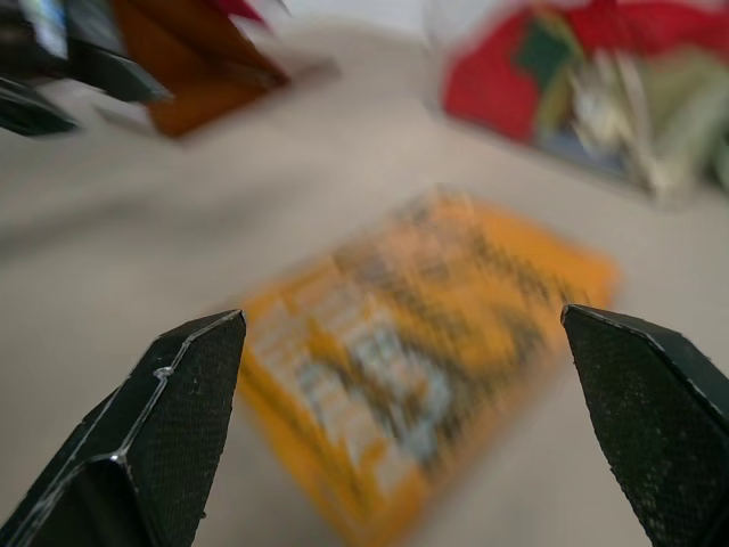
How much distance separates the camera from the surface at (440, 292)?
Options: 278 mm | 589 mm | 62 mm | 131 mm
278 mm
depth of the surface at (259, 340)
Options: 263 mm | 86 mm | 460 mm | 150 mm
263 mm
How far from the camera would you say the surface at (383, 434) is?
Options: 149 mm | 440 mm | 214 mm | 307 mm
214 mm
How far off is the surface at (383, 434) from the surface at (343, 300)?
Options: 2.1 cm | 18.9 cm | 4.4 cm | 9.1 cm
9.1 cm
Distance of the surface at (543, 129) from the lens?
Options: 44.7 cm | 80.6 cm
44.7 cm
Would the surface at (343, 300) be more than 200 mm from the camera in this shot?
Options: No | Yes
Yes
